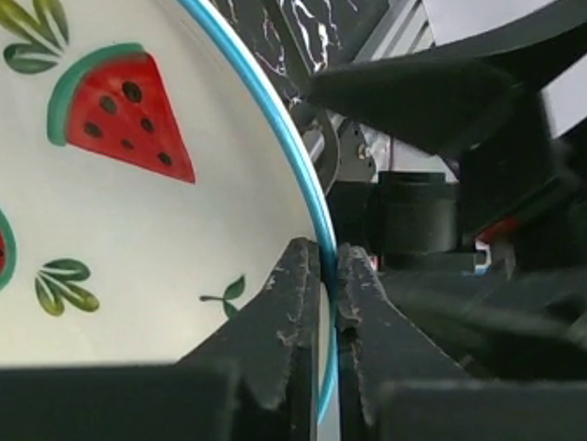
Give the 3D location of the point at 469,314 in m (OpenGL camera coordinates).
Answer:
(0.048, -0.025, -0.184)

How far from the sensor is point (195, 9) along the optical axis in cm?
13.9

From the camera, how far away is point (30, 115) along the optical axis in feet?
0.54

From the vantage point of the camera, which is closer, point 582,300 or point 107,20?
point 107,20

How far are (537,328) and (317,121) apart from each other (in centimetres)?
44.0

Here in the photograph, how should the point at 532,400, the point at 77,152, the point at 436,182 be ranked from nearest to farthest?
the point at 532,400
the point at 77,152
the point at 436,182

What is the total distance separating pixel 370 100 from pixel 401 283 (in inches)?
3.20

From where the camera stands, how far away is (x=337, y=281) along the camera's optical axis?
0.380 feet

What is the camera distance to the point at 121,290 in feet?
0.60

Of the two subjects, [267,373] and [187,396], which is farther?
[267,373]

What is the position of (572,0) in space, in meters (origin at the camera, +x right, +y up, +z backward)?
(0.097, 0.077, -0.225)

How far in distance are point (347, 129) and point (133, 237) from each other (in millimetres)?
465

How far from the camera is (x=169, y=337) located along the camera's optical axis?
0.606ft

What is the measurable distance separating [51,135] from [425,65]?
131 millimetres

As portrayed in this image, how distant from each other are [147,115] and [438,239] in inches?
14.44

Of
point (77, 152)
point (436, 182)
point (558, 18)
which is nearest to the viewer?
point (77, 152)

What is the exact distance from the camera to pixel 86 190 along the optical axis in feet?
0.57

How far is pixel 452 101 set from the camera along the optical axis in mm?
246

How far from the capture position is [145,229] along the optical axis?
175 millimetres

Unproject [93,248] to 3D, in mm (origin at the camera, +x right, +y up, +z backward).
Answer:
(-52, -7, -181)

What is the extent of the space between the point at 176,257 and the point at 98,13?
63 millimetres

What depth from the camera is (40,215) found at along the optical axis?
0.587 ft

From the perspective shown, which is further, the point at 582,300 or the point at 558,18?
the point at 558,18
